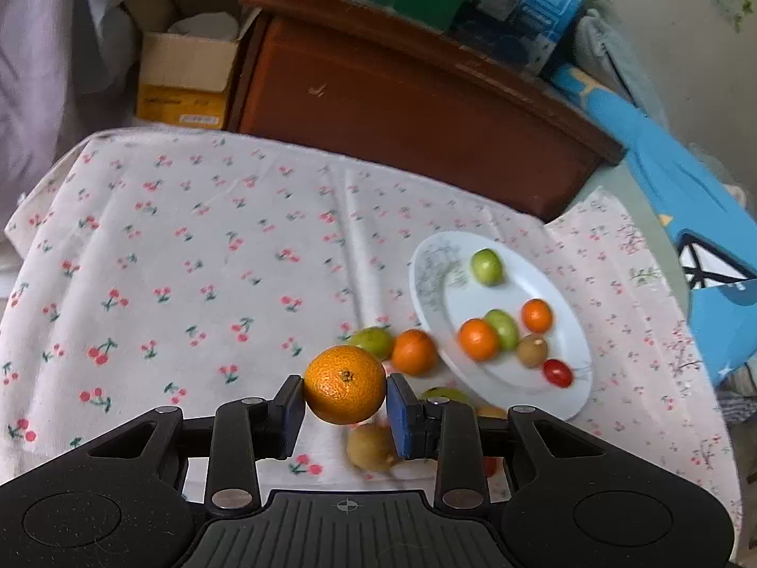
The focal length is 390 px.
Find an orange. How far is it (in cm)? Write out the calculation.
Position in the image: (346, 380)
Opposite edges: (344, 345), (344, 424)
Apparent size = 424 - 345 = 79 px
Actual size ≈ 3.1 cm
Distance from the camera = focal length · actual size / apparent size = 390 · 3.1 / 79 = 15.3 cm
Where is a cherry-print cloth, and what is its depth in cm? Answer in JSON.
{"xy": [190, 268], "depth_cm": 25.4}
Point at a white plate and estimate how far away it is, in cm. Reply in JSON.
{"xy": [448, 296], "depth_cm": 32.6}
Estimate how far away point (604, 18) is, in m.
0.512
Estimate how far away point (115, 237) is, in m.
0.242
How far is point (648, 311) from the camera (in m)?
0.365
